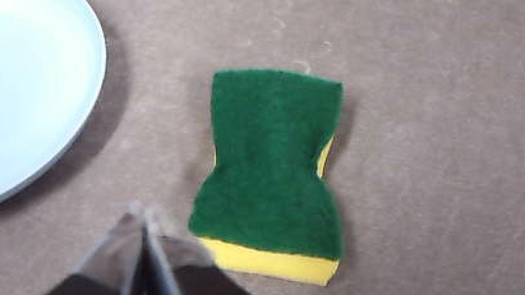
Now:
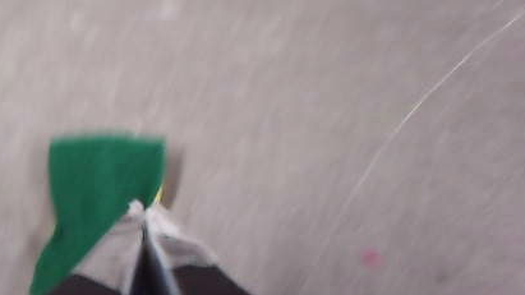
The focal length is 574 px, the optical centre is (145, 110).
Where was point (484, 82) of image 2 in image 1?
out of view
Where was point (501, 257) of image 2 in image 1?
out of view
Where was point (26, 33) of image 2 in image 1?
out of view
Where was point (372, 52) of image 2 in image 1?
out of view
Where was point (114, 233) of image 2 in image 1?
on the gripper
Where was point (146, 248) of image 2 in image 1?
on the gripper
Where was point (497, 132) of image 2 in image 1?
out of view
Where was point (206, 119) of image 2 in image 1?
[389, 64]
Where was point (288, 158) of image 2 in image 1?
[488, 117]
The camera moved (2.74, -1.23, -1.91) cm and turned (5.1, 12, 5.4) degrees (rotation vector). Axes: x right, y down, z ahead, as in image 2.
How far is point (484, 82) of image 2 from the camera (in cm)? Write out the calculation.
Match in image 1: out of view, so can't triangulate
Estimated depth ≈ 40.9 cm
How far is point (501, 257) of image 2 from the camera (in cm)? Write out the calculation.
Match in image 1: out of view, so can't triangulate
Estimated depth ≈ 31.7 cm
